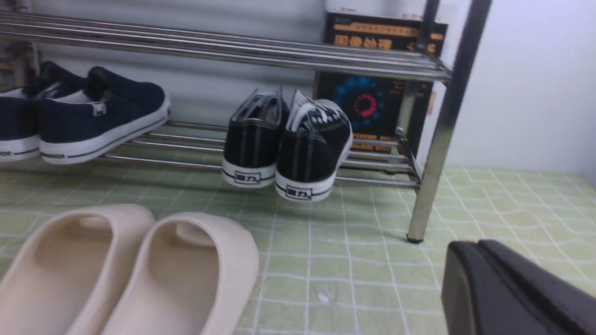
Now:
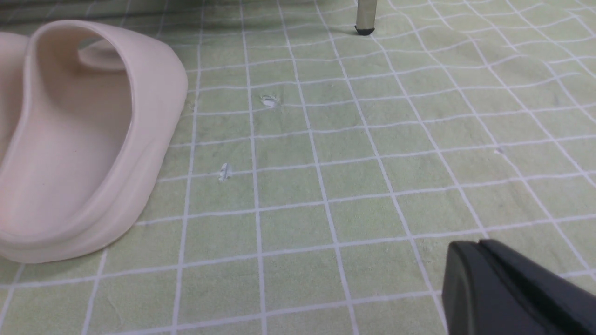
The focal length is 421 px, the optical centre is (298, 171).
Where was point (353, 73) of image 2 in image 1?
[401, 282]
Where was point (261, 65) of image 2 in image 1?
[321, 259]
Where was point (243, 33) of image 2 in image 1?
[309, 224]
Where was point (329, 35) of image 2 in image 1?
[383, 238]
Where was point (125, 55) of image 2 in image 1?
[221, 248]
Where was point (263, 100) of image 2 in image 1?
[319, 295]
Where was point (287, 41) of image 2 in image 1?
[346, 237]
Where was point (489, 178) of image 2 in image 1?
out of view
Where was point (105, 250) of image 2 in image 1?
out of view
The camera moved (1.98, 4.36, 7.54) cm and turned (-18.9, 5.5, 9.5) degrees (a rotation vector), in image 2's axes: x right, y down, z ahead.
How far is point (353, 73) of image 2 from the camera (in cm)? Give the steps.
Same point in image 1: (401, 282)
Lens distortion: small
Without the rotation = (401, 282) rotated by (18.9, -5.5, -9.5) degrees = (362, 126)
Parallax in y = 126 - 73 = 53 px
Pixels from centre = 126 - 171 = -45 px
Depth = (focal length · move down - pixels from centre · move ahead) / parallax = (421 · 4.36 - (-45) · 7.54) / 53 = (1835.56 - (-339.3)) / 53 = 2174.86 / 53 = 41.0 cm
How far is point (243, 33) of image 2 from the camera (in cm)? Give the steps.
Same point in image 1: (309, 224)
Lens distortion: small
Without the rotation = (309, 224) rotated by (18.9, -5.5, -9.5) degrees = (265, 85)
Parallax in y = 85 - 33 = 52 px
Pixels from centre = 85 - 171 = -86 px
Depth = (focal length · move down - pixels from centre · move ahead) / parallax = (421 · 4.36 - (-86) · 7.54) / 52 = (1835.56 - (-648.44)) / 52 = 2484 / 52 = 47.8 cm
